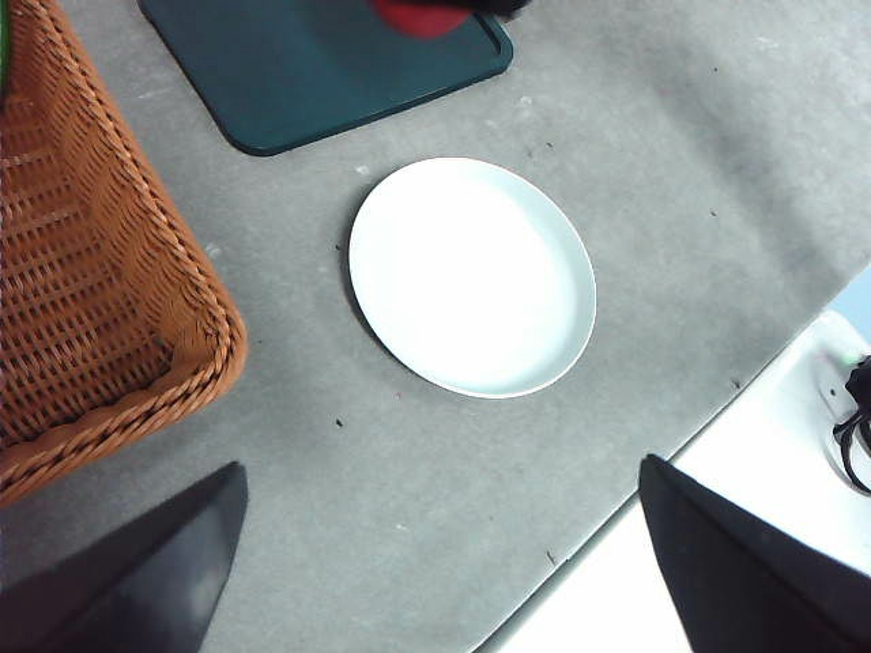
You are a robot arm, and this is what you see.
Work out how far the brown wicker basket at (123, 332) is from the camera's viewpoint. Roughly 0.353 metres from the viewpoint.
Is the brown wicker basket found on the right side of the jaws from the camera's view? True or false? false
Quick one: depth of the plate at (472, 279)? That's 0.452 metres.
